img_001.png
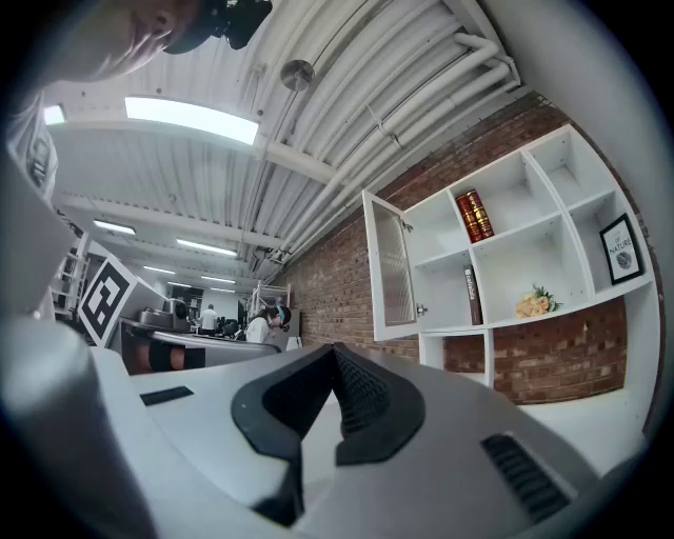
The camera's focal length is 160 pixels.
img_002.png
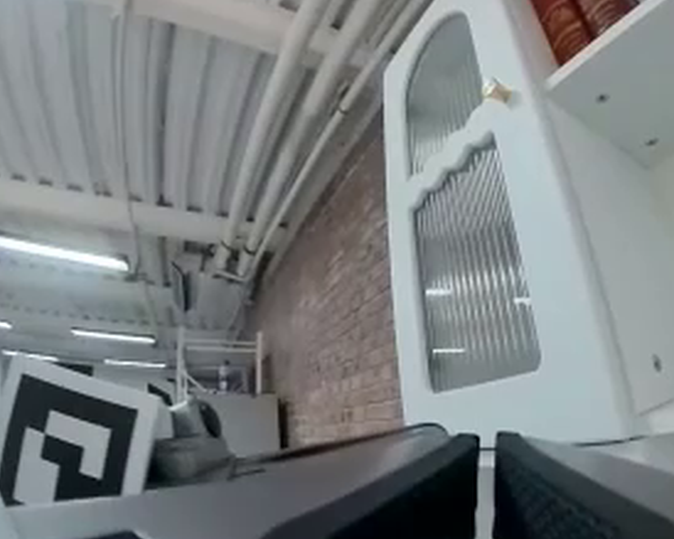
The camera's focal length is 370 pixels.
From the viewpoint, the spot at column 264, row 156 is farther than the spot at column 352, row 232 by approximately 0.3 metres.
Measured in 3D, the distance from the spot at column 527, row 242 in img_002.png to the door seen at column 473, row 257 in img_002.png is 0.1 metres.
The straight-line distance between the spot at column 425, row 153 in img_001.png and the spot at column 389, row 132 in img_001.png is 0.4 metres.
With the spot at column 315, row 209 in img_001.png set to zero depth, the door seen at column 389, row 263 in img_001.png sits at -1.1 metres.
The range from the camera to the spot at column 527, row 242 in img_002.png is 0.3 metres.
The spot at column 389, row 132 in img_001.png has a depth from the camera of 0.9 metres.
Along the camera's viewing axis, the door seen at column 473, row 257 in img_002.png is 0.4 metres out.
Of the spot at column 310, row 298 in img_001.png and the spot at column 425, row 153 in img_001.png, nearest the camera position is the spot at column 425, row 153 in img_001.png.
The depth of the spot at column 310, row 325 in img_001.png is 2.2 metres.
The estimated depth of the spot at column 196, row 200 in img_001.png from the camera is 2.0 metres.
